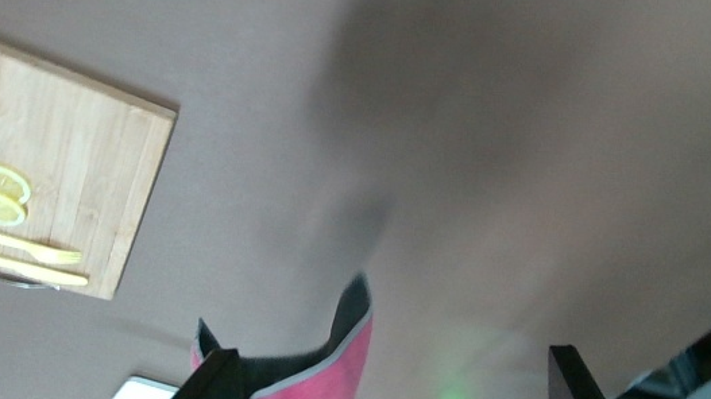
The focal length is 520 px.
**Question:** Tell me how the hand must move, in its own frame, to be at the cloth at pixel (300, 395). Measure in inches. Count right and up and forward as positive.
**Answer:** [-2.7, -4.0, +5.7]

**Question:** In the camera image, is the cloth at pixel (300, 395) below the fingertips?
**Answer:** yes

